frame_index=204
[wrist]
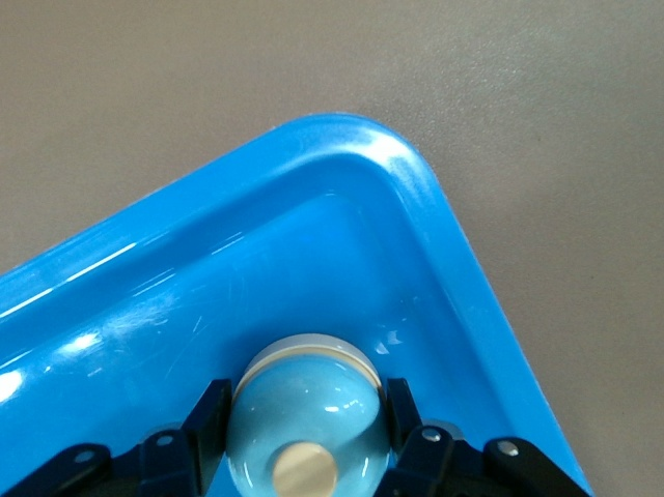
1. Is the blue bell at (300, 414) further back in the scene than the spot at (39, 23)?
No.
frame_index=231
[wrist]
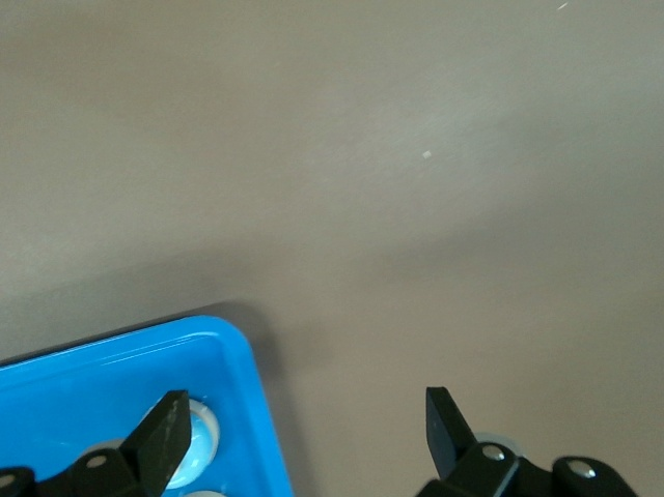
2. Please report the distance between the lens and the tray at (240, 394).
~11.8 in.
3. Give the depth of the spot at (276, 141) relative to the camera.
~12.4 in.
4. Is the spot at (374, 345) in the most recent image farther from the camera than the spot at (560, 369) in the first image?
Yes.
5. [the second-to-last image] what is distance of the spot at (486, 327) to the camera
~5.2 in.
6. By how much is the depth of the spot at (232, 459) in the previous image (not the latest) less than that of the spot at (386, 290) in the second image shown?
8.1 in.
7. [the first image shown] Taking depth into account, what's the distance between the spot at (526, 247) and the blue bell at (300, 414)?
~4.3 in.
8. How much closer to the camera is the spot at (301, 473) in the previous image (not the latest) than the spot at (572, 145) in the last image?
8.8 in.
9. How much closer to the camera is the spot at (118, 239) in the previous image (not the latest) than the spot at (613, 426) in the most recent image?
10.1 in.
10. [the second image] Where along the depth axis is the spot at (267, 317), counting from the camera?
~12.9 in.
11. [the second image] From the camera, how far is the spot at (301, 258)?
~12.8 in.
